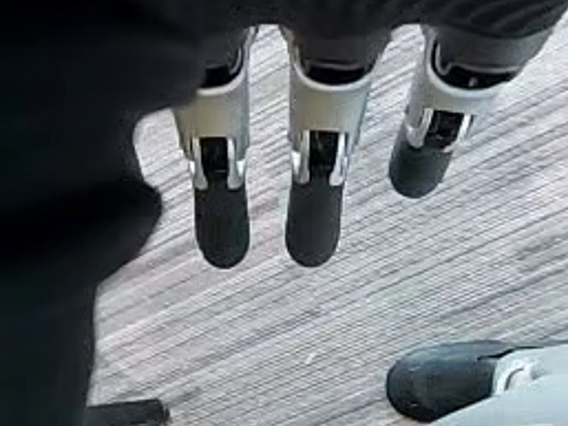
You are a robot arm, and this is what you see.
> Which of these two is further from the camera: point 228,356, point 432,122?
point 228,356
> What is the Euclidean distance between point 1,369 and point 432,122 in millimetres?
about 126 mm
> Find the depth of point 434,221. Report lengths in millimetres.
about 533 mm
